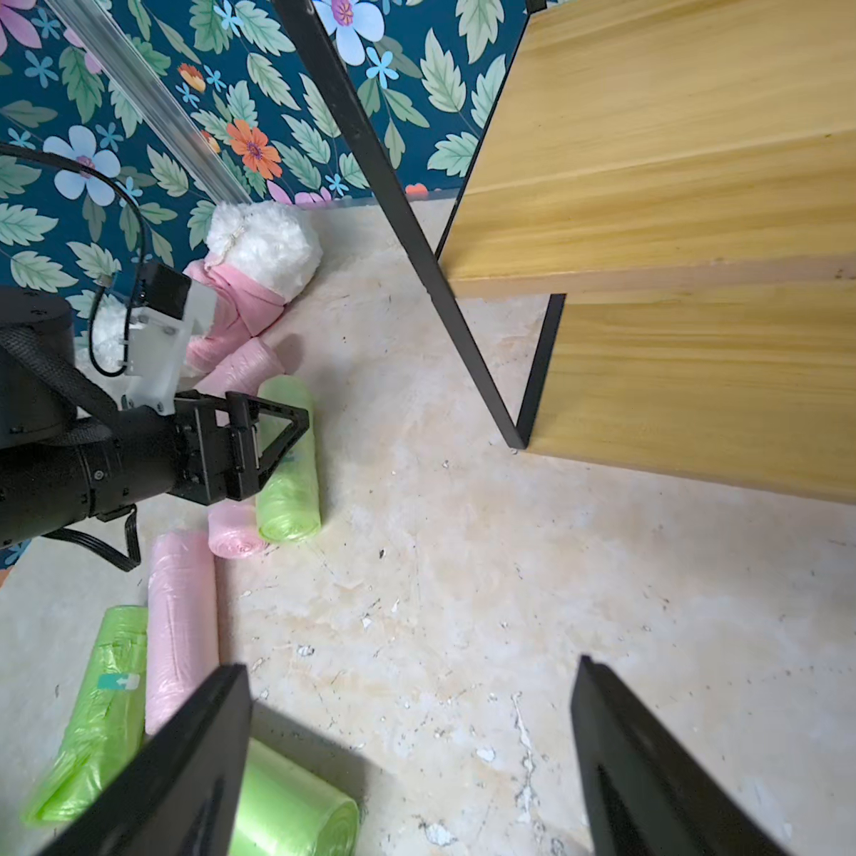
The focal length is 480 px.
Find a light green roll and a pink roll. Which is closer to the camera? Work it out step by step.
Light green roll: pixel (296, 818), depth ≈ 25.8 cm
Pink roll: pixel (182, 590), depth ≈ 37.5 cm
Depths: 25.8 < 37.5
Closer: light green roll
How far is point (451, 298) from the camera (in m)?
0.219
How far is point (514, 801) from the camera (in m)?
0.258
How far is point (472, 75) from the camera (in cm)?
46.4
